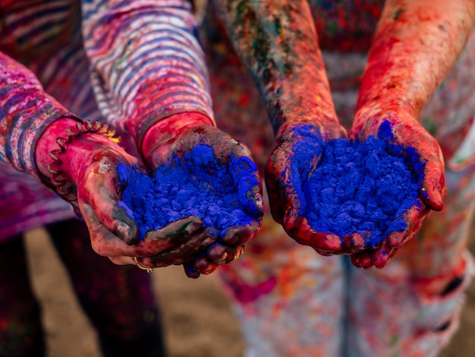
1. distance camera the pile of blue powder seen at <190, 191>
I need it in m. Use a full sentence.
In camera coordinates, the pile of blue powder seen at <190, 191> has a depth of 0.689 m.
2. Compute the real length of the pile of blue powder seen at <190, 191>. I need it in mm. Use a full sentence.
The estimate for the length of the pile of blue powder seen at <190, 191> is 120 mm.
